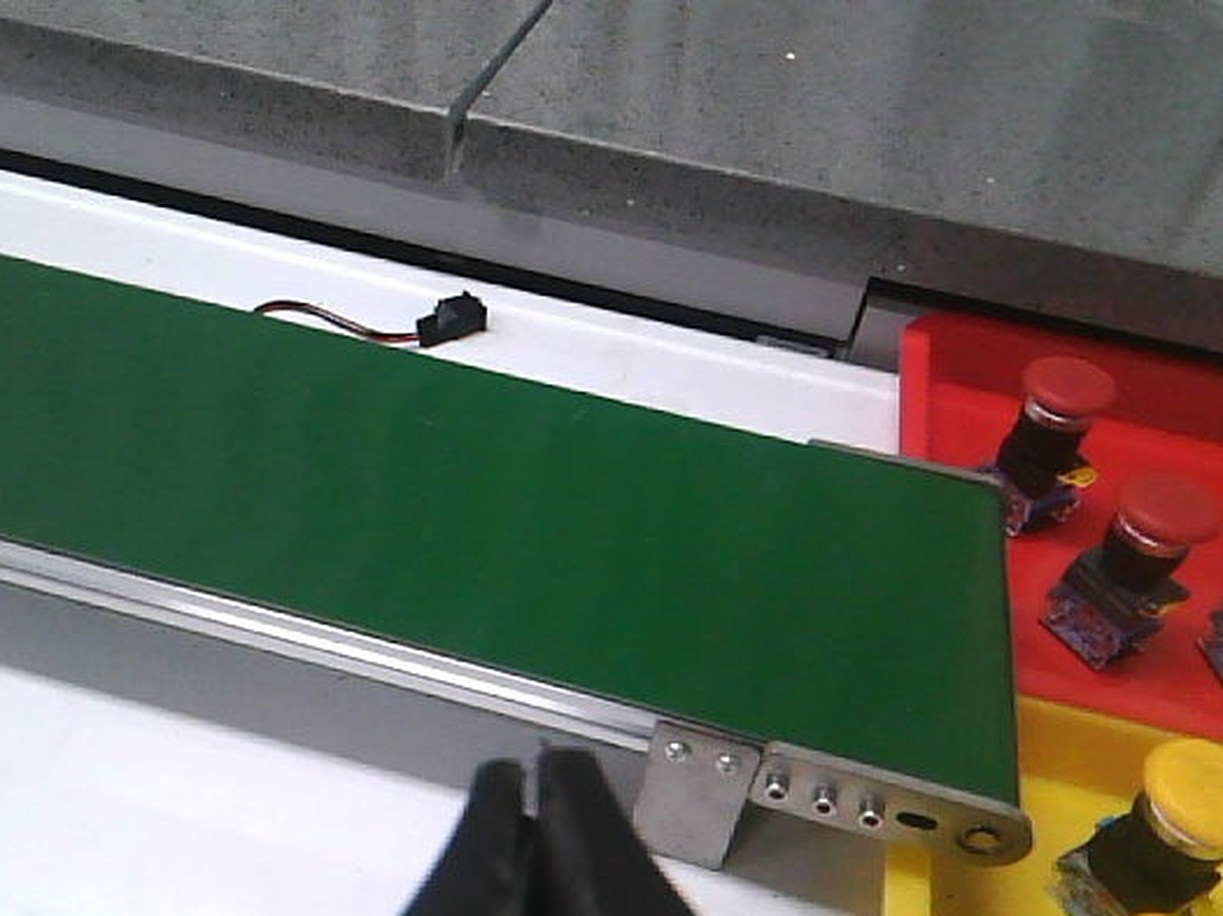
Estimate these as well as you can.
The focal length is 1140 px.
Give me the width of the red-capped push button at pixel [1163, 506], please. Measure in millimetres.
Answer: 35
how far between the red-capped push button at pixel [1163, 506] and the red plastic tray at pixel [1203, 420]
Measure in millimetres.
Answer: 192
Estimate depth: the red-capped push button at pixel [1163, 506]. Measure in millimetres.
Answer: 430
